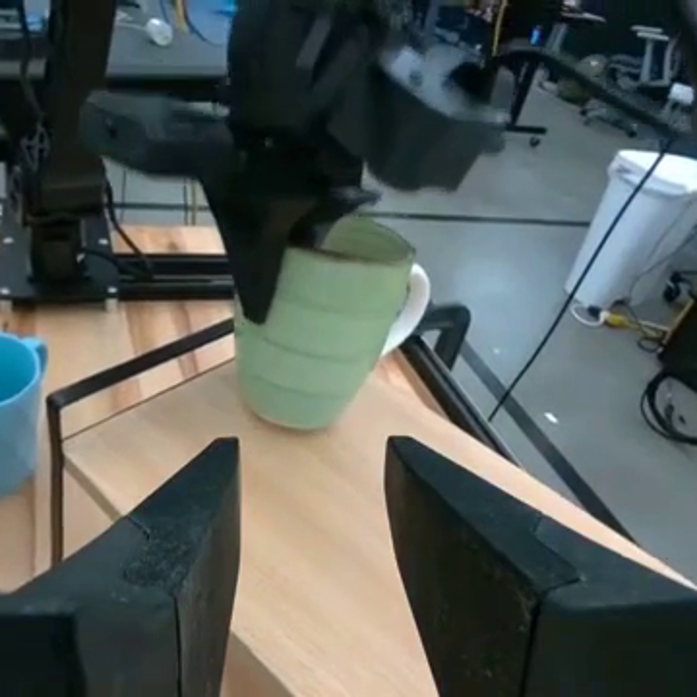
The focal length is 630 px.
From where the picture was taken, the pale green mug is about 313 millimetres away.
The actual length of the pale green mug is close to 123 millimetres.
